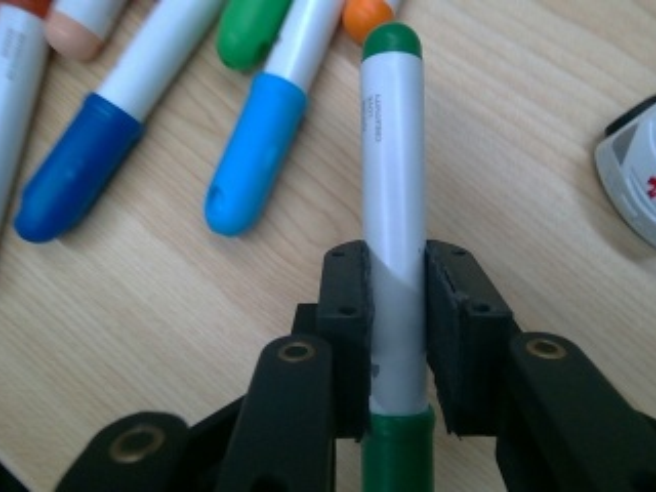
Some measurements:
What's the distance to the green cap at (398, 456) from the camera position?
~8.8 centimeters
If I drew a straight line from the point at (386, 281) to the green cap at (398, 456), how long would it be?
~3.5 centimeters
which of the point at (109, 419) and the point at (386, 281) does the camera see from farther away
the point at (109, 419)
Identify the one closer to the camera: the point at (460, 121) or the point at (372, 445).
the point at (372, 445)
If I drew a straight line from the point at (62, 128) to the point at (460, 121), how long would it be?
~12.8 centimeters
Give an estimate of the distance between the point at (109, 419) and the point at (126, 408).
~0.6 centimeters
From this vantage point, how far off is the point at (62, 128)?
~15.0 centimeters
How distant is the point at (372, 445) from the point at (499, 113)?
~10.3 centimeters
